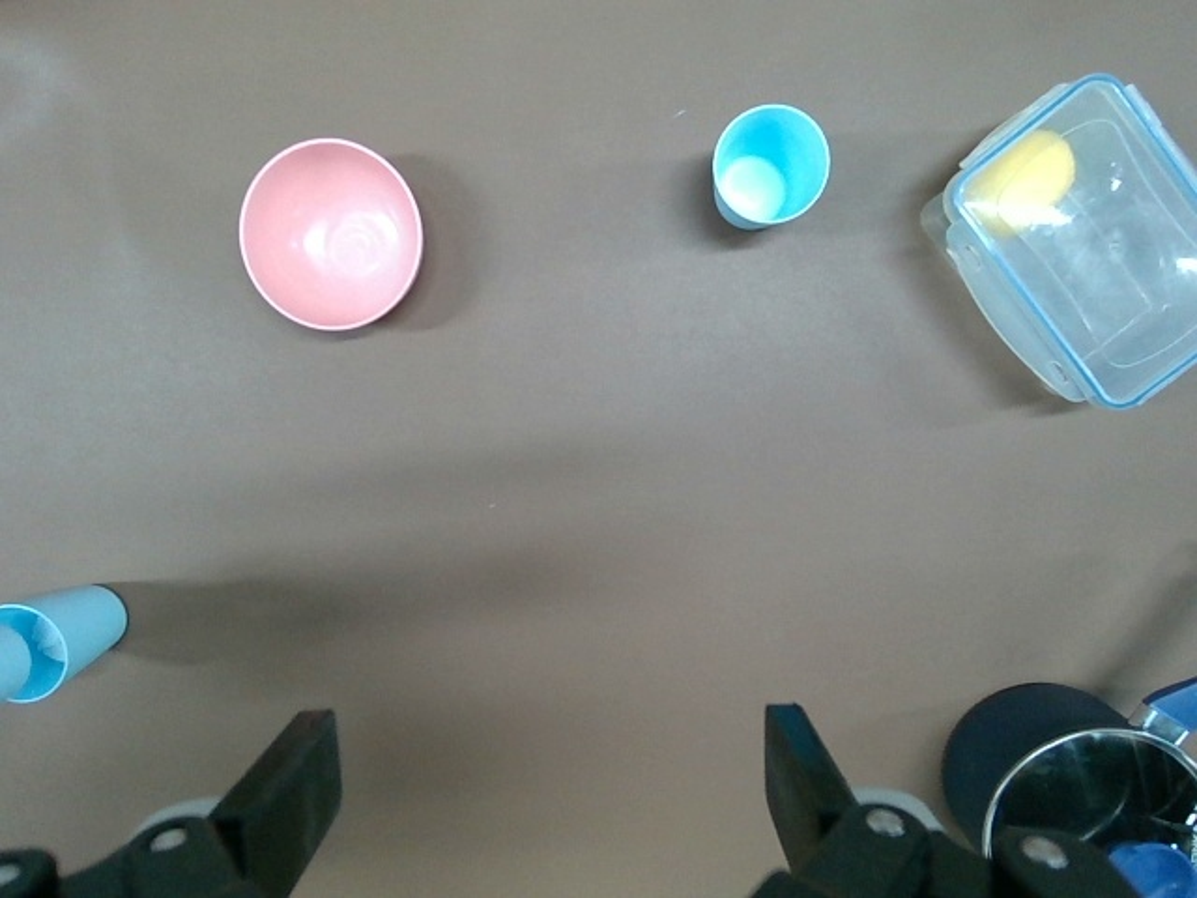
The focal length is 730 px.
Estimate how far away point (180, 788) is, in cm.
63.6
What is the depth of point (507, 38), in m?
0.544
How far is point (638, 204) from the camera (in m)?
0.557
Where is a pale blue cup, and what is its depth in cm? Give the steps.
Pixel: (68, 627)
Edge pixels: (50, 594), (69, 678)
Size in the image = √((69 - 50)² + (678 - 594)²) = 86 px
Actual size ≈ 6.6 cm
Distance from the camera = focal length · actual size / size in the image = 730 · 6.6 / 86 = 56.0 cm
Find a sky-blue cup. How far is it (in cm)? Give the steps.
Pixel: (771, 167)
Edge pixels: (771, 105), (771, 225)
Size in the image = 225 - 105 = 120 px
Actual size ≈ 9.0 cm
Distance from the camera = focal length · actual size / size in the image = 730 · 9.0 / 120 = 54.8 cm
